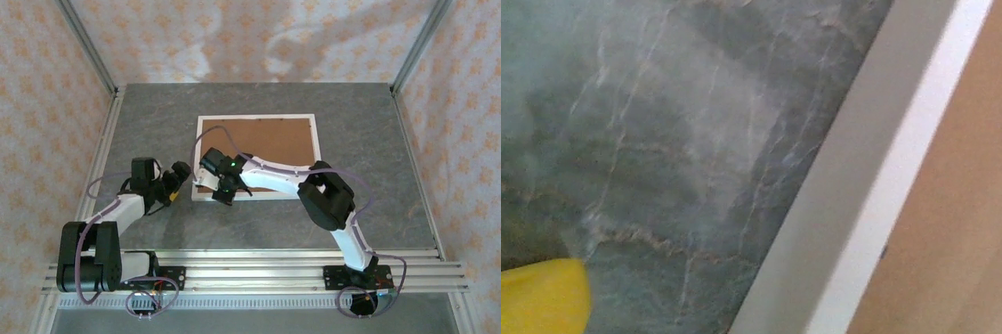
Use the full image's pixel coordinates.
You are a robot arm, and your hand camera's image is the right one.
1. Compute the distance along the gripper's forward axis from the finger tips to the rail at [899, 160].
Around 3.9cm
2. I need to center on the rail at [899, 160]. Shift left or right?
Right
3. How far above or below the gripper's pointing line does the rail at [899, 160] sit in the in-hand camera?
0.6cm up
